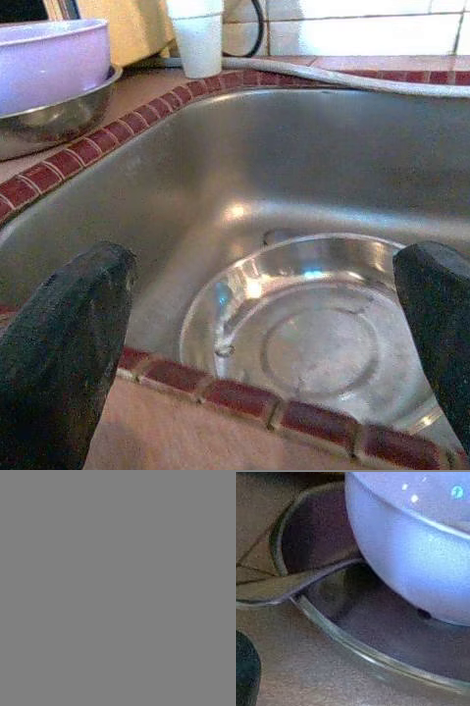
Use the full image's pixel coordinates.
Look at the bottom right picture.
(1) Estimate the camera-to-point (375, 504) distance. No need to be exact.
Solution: 7 inches.
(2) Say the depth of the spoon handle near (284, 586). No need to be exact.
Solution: 7 inches.
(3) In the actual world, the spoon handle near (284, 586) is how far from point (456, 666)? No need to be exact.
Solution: 3 inches.
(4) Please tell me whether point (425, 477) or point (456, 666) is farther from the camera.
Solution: Point (425, 477).
